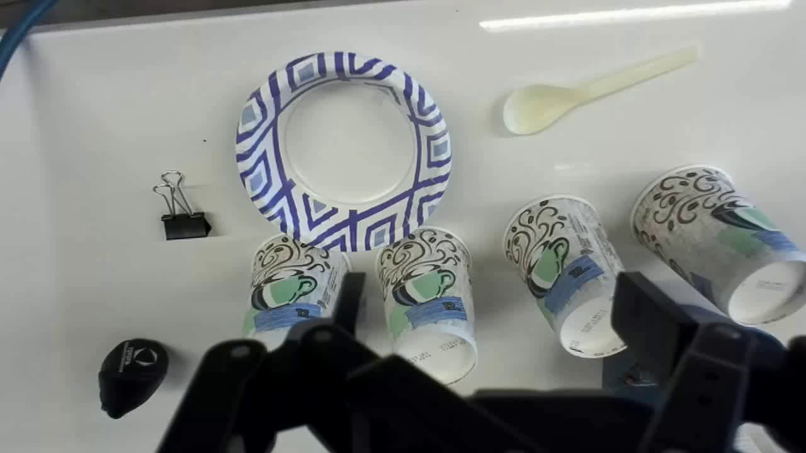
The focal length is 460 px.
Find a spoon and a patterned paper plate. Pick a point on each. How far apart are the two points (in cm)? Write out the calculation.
Spoon: at (538, 102), depth ≈ 33.7 cm
Patterned paper plate: at (351, 195), depth ≈ 37.6 cm
Offset across the image ≈ 15.6 cm
Depth offset = 37.6 − 33.7 = 3.9 cm
Straight-line distance = √(offset across the image² + depth offset²) = √(15.6² + 3.9²) = 16.1 cm
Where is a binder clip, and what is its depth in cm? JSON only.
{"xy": [186, 224], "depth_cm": 37.3}
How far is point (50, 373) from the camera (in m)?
0.474
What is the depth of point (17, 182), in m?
0.359
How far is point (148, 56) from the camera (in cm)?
31.4
